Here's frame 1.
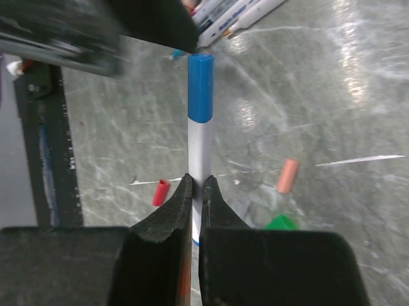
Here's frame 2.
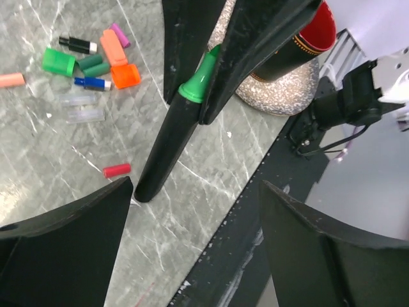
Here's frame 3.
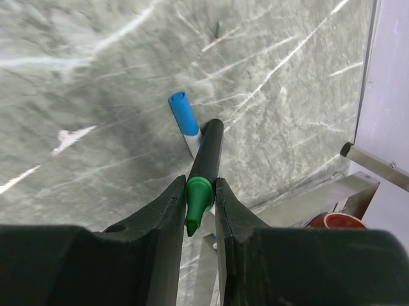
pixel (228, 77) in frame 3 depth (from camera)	186 mm
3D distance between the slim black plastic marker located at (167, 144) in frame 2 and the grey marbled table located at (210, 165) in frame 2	240 mm
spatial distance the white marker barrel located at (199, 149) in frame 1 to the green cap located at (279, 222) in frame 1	135 mm
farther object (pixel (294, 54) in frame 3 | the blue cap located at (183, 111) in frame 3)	pixel (294, 54) in frame 3
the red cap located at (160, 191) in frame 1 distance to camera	292 mm
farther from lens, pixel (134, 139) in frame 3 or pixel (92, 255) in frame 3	pixel (134, 139) in frame 3
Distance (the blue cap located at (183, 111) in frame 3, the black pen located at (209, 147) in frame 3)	29 mm
